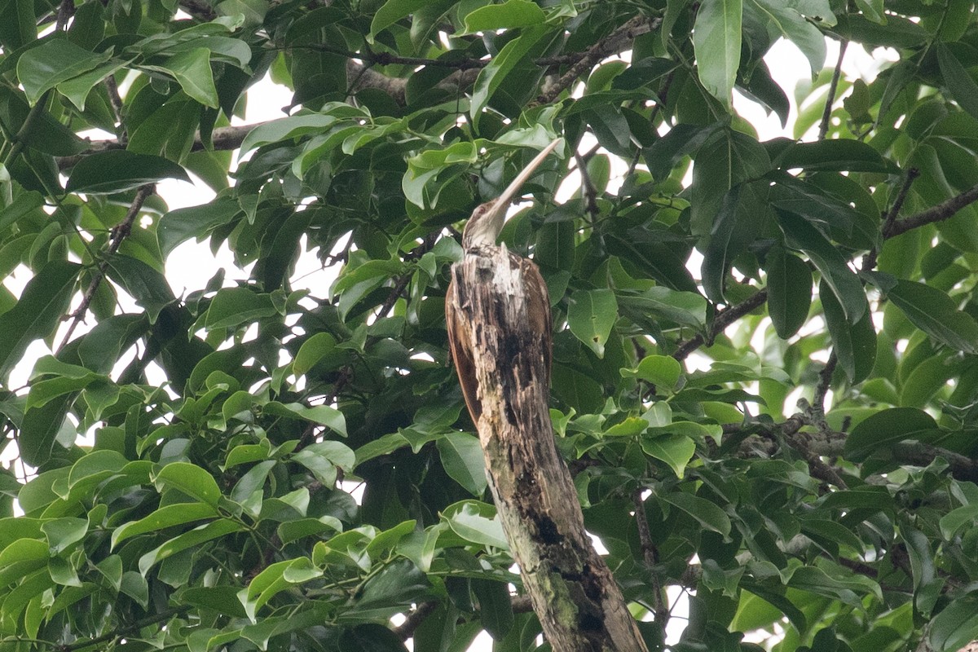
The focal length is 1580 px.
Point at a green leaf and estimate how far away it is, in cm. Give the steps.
Pixel: (121, 172)
Opposite edges: (68, 177), (181, 167)
Size in the image = sqrt((181 - 68)^2 + (177 - 167)^2) = 113 px
Real size: about 8.3 cm
Distance = focal length * real size / size in the image = 1580 * 8.3 / 113 = 116.1 cm
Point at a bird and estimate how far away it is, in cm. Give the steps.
Pixel: (519, 292)
Opposite edges: (476, 425), (547, 146)
Size in the image = sqrt((547 - 476)^2 + (425 - 146)^2) = 288 px
Real size: about 16.9 cm
Distance = focal length * real size / size in the image = 1580 * 16.9 / 288 = 92.7 cm
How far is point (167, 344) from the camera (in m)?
1.22
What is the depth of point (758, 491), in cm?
111.2
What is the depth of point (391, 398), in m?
1.15
